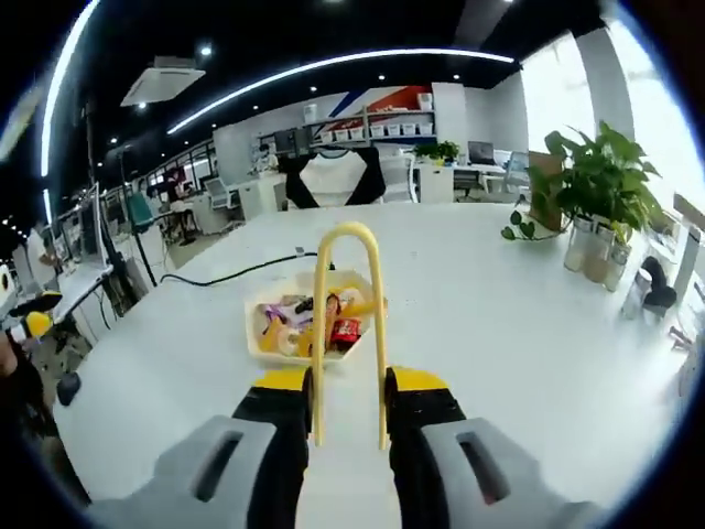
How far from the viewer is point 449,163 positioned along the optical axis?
231.1cm

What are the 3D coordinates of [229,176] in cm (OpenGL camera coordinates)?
(-301.6, 216.5, -501.3)

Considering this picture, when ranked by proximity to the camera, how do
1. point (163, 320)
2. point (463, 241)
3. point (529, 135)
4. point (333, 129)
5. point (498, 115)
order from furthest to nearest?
point (333, 129) > point (498, 115) > point (529, 135) > point (463, 241) > point (163, 320)

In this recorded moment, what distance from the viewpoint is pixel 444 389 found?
7.7 cm

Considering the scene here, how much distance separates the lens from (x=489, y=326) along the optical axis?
0.900ft

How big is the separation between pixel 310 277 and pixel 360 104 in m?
5.093

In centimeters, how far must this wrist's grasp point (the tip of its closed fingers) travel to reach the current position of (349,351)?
12.0

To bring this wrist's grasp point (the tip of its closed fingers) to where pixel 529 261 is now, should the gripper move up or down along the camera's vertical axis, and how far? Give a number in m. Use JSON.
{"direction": "up", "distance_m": 0.057}

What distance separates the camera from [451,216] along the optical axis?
2.313 ft

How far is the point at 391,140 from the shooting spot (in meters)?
4.118

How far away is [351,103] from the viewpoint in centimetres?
418.6

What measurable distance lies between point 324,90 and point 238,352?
5.469 meters

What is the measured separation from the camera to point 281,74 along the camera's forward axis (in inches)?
103.21

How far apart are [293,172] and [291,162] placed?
0.057 meters

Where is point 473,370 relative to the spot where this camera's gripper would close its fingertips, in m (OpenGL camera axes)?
(0.132, -0.070, -0.093)

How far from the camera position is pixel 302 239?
66.3cm

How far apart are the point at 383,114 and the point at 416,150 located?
186.4cm

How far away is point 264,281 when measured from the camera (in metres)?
0.467

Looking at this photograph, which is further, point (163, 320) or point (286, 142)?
point (286, 142)

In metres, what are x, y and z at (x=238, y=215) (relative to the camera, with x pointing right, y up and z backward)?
(-1.936, 0.826, -3.674)

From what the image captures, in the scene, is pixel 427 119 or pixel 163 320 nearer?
pixel 163 320

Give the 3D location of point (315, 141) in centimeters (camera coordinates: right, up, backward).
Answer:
(-74.0, 265.6, -456.6)

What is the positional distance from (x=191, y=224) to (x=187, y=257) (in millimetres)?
1233

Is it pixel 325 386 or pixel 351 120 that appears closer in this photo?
pixel 325 386

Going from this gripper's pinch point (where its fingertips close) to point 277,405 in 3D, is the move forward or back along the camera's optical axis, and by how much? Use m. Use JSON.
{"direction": "back", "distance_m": 0.061}

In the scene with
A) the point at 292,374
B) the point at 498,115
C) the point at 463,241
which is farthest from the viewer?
the point at 498,115

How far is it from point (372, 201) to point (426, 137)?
12.729 ft
